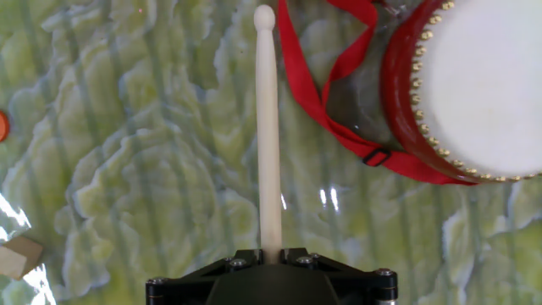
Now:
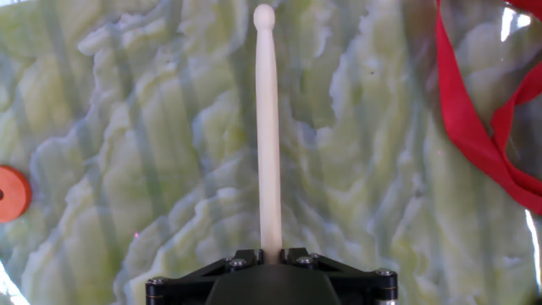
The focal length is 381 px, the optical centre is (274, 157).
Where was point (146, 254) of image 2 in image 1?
[87, 172]
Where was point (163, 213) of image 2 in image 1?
[99, 144]
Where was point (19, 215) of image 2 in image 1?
[0, 141]
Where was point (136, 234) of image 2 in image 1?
[81, 158]
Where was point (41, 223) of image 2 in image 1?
[16, 147]
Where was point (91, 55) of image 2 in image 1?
[50, 32]
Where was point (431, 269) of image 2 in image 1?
[286, 192]
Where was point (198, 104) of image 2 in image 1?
[122, 68]
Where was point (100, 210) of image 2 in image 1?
[56, 140]
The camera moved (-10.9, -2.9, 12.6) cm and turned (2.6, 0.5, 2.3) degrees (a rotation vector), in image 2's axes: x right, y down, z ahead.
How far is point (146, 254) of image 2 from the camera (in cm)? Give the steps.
In image 1: (87, 172)
Lens distortion: small
Without the rotation = (87, 172) rotated by (-2.6, -0.5, -2.3) degrees = (83, 197)
Disparity in x = 83 - 146 = -63 px
Pixels from centre = 83 - 274 = -191 px
Depth = (focal length * move right - pixels from centre * move ahead) / disparity = (381 * (-10.9) - (-191) * 12.6) / (-63) = (-4152.9 - (-2406.6)) / (-63) = -1746.3 / (-63) = 27.7 cm
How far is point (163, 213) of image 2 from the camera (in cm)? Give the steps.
In image 1: (99, 144)
Lens distortion: small
Without the rotation = (99, 144) rotated by (-2.6, -0.5, -2.3) degrees = (95, 168)
Disparity in x = 95 - 163 = -68 px
Pixels from centre = 95 - 274 = -179 px
Depth = (focal length * move right - pixels from centre * move ahead) / disparity = (381 * (-10.9) - (-179) * 12.6) / (-68) = (-4152.9 - (-2255.4)) / (-68) = -1897.5 / (-68) = 27.9 cm
